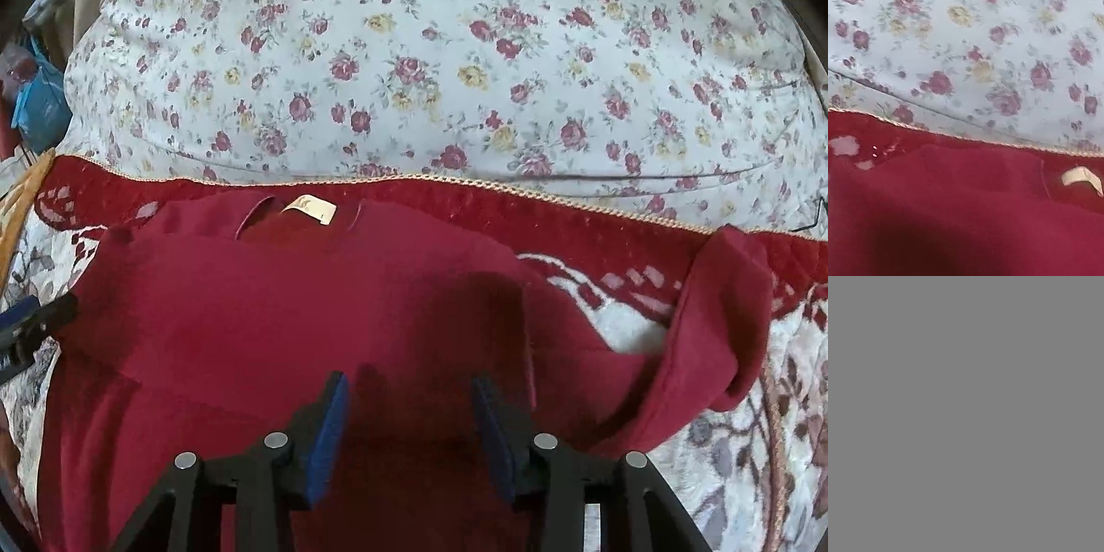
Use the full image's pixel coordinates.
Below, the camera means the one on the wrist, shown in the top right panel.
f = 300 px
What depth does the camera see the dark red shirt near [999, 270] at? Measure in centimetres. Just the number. 14.3
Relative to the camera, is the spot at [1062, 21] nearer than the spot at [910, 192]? nope
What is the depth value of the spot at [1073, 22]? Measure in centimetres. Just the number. 32.1
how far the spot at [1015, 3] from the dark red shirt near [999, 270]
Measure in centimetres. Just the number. 27.9
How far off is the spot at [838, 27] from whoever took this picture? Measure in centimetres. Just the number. 29.9
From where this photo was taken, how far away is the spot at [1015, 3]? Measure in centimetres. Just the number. 31.4
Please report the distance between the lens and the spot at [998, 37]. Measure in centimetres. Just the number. 31.6
